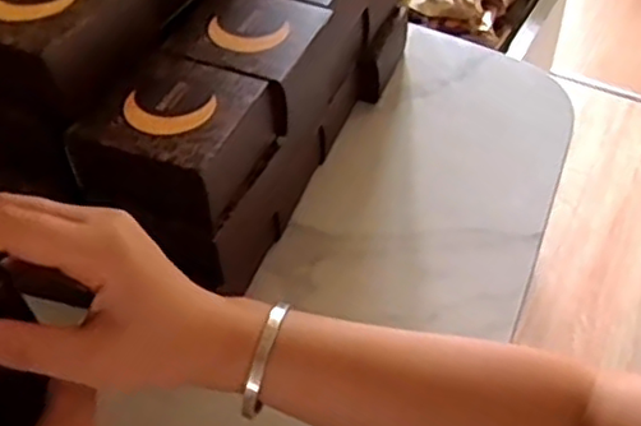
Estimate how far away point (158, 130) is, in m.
0.431
